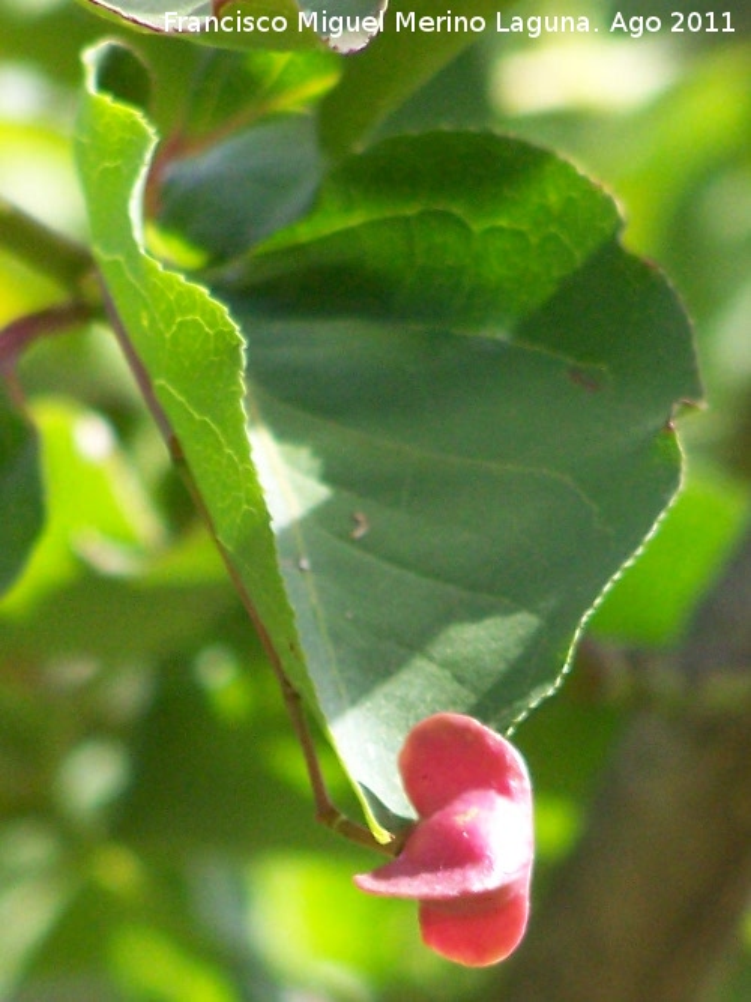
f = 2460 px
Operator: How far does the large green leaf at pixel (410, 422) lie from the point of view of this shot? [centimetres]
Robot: Approximately 16.6cm.
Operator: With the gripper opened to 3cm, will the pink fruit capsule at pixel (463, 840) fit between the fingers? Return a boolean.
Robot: True
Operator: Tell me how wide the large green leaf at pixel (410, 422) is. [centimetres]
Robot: I'd estimate 3.3cm.
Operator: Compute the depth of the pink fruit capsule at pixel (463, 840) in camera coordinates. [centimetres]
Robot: 12.7cm from the camera.
